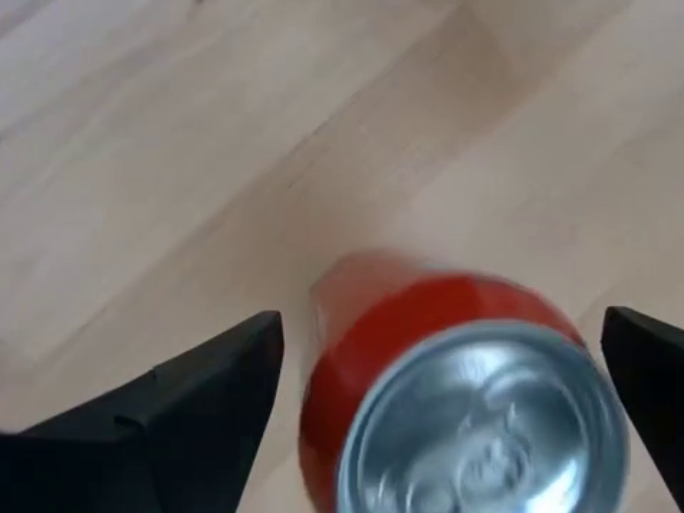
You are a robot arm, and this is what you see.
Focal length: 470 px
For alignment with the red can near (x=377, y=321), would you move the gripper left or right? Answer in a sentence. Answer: To center on the red can near (x=377, y=321), the arm must translate left.
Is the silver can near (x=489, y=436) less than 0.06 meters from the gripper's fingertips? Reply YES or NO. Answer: YES
